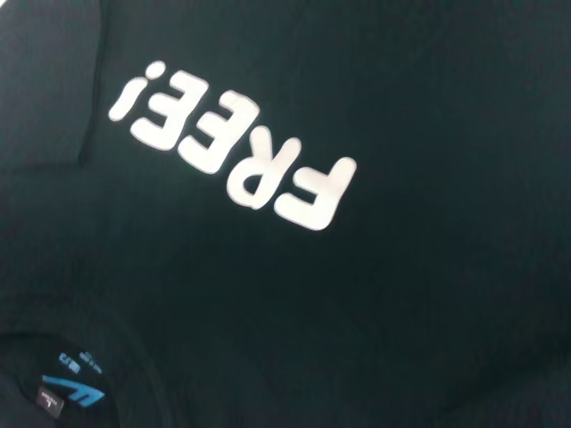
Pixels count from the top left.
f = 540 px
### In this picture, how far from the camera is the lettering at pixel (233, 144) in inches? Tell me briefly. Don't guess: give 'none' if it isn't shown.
13.0 inches, roughly.

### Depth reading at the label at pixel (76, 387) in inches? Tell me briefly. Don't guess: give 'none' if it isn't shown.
Depth: 11.8 inches.

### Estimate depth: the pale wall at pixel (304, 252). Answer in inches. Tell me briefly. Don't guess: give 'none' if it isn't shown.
none

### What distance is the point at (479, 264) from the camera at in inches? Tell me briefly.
The point at (479, 264) sits about 10.5 inches away.

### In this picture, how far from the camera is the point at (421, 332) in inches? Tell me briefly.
That's 10.4 inches.

